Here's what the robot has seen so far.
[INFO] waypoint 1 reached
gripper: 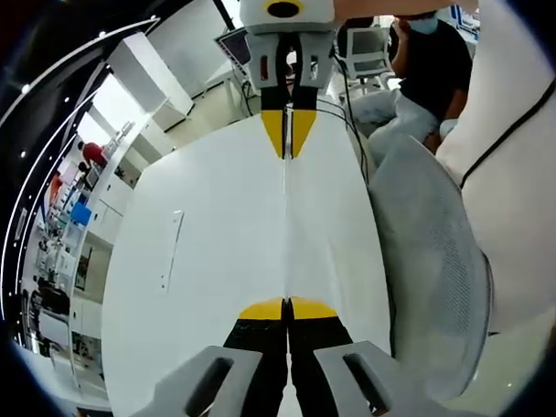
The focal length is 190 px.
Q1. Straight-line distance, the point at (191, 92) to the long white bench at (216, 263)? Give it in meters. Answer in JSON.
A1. {"value_m": 5.056}

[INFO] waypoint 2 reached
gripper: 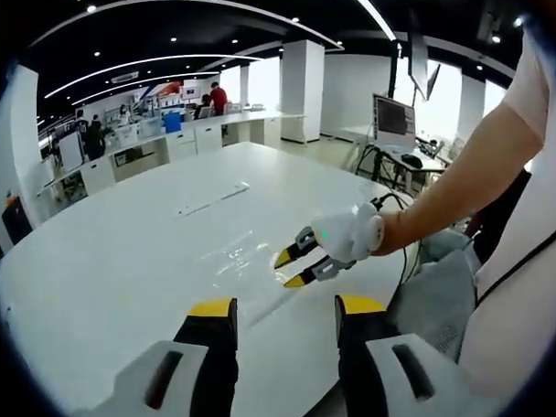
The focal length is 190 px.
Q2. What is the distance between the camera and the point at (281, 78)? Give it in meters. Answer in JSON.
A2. {"value_m": 4.409}

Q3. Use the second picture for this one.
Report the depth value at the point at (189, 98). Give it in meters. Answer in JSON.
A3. {"value_m": 4.524}

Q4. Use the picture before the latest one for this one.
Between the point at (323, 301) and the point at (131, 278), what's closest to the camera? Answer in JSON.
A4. {"value": "point at (323, 301)"}

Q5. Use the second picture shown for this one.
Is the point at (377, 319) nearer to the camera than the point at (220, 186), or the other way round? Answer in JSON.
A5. {"value": "point at (377, 319)"}

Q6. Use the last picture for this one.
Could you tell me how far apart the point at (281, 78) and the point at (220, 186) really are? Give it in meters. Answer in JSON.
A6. {"value_m": 5.053}

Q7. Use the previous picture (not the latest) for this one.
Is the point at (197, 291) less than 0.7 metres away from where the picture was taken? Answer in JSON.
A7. {"value": true}

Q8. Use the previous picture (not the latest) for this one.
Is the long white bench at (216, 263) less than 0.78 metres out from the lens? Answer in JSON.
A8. {"value": true}

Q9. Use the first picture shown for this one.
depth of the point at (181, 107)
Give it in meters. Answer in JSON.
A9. {"value_m": 3.432}

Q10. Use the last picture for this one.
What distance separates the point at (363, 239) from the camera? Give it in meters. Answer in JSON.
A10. {"value_m": 0.186}

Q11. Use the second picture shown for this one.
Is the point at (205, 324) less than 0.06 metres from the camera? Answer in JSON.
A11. {"value": false}

